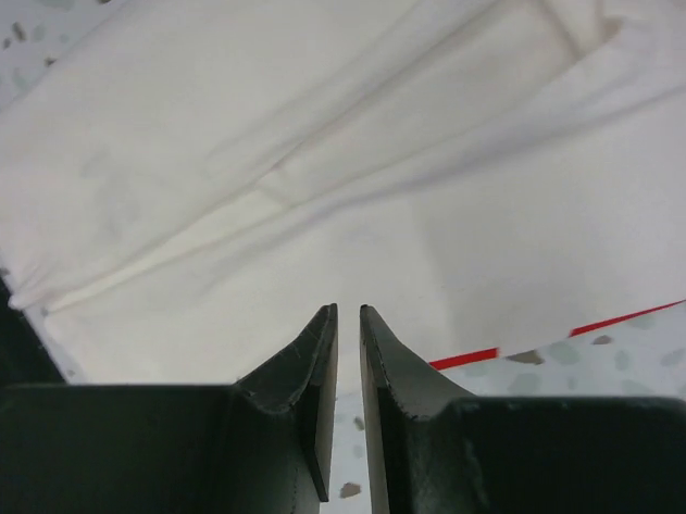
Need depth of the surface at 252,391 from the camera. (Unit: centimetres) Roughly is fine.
8 centimetres
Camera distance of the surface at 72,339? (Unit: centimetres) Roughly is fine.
32 centimetres
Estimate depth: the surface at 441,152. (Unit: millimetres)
205 millimetres
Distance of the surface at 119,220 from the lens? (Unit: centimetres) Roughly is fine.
27 centimetres
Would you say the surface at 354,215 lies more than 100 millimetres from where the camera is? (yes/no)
yes
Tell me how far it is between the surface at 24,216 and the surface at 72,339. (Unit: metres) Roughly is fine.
0.10 metres
